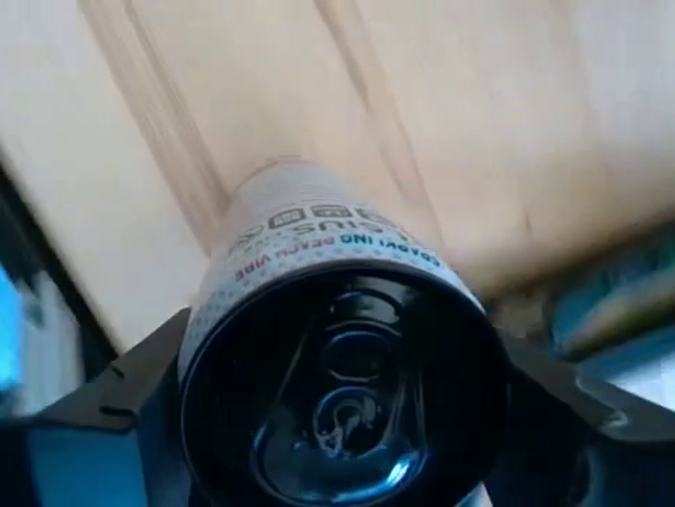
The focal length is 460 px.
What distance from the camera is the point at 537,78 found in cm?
25.6

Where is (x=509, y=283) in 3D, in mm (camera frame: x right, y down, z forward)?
(105, 19, 290)

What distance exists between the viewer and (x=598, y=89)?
264 mm

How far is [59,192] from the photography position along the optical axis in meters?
0.246

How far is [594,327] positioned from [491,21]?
18.4cm

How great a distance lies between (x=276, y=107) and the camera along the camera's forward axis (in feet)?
0.804

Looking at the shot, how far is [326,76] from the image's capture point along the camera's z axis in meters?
0.239

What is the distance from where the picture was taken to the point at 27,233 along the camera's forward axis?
244mm

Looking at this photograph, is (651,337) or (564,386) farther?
(651,337)

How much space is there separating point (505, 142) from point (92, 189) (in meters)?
0.236

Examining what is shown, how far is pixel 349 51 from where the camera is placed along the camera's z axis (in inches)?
9.38

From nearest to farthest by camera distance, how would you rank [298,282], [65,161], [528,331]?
[298,282] < [65,161] < [528,331]

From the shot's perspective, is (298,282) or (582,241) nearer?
(298,282)

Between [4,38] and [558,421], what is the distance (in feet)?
0.944

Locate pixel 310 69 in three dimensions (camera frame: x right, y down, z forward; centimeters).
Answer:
(-1.5, -9.7, 24.0)

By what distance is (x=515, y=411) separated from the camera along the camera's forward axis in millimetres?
64

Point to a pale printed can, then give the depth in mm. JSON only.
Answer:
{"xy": [329, 282], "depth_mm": 67}

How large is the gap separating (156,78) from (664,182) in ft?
0.963
